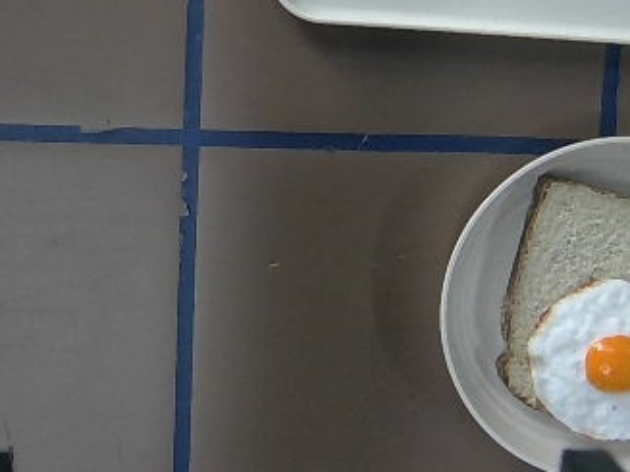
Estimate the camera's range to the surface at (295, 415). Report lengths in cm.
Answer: 54.8 cm from the camera.
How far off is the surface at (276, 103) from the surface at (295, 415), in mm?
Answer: Estimated: 187 mm.
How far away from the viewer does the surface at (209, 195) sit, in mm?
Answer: Close to 517 mm.
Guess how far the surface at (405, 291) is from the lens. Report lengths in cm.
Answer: Roughly 54.1 cm from the viewpoint.
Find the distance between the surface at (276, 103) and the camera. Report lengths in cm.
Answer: Roughly 51.1 cm.
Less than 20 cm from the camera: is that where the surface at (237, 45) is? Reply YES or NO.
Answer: NO
